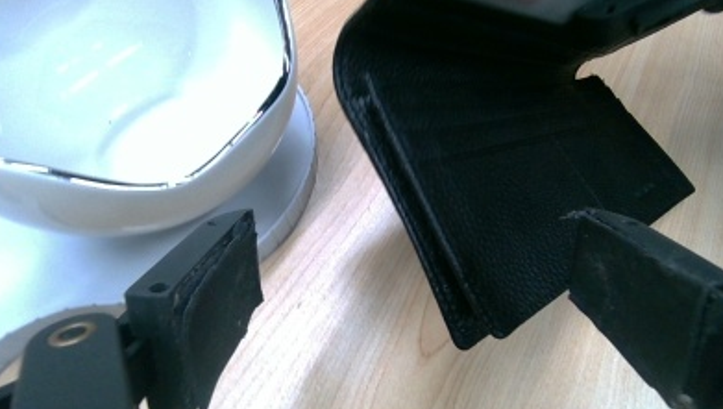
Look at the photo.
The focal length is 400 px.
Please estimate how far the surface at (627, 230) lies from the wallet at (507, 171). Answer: Looks like 6.9 cm.
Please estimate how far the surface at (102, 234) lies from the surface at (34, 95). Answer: Looks like 8.1 cm.
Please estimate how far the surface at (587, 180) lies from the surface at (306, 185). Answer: Looks like 13.0 cm.
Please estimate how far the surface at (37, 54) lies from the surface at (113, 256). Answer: Looks like 9.2 cm.
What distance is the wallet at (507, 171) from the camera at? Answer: I'd say 14.8 cm.
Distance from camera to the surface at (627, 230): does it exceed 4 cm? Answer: yes
